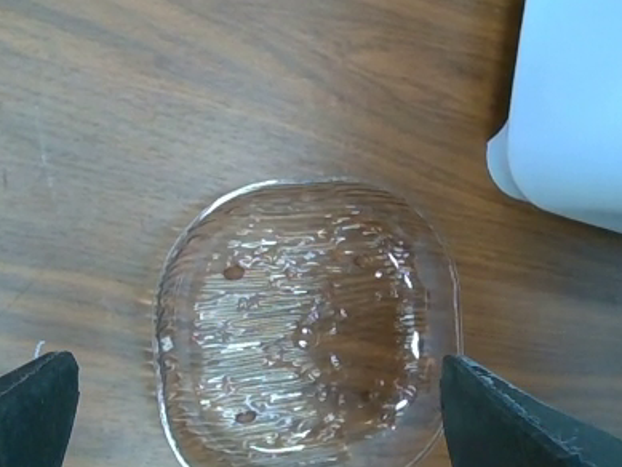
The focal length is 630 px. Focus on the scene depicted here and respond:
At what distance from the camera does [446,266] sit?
0.32m

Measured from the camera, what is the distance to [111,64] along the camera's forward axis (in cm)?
25.9

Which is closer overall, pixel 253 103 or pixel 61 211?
pixel 61 211

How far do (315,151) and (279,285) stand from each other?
0.06 metres

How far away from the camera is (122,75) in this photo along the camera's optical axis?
10.24 inches

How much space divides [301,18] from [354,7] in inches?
1.09

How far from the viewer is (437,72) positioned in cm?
31.6

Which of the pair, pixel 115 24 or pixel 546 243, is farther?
pixel 546 243

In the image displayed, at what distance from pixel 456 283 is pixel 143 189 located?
0.16 m

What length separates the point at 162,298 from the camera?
10.45 inches

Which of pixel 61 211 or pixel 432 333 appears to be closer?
pixel 61 211

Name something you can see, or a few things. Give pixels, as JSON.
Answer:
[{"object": "glass plate", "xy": [306, 338]}]

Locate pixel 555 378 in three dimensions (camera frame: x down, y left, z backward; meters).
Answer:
(0.080, -0.135, -0.343)

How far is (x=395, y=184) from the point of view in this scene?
0.31m

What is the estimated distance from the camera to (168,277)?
10.48 inches

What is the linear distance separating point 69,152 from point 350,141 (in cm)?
12.6

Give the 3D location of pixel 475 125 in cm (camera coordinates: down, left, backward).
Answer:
(-5.5, -8.4, -32.4)

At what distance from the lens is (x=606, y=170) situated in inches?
9.56
